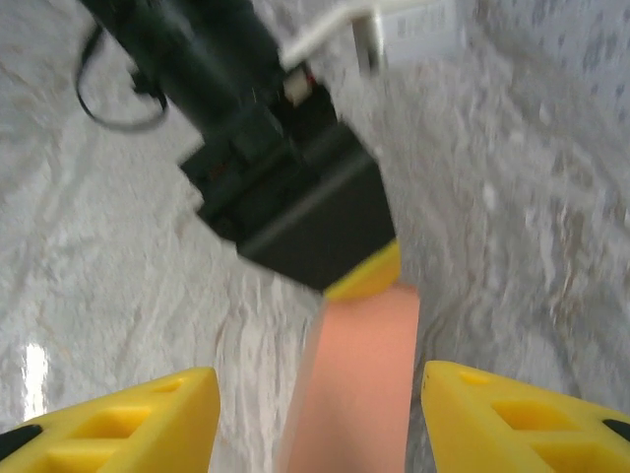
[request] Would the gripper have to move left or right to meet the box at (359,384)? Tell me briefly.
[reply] Right, that's it.
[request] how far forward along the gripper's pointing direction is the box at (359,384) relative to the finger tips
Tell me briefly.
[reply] The box at (359,384): 4.5 centimeters.
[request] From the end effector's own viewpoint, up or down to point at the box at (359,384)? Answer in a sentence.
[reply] Head down to aim at the box at (359,384).
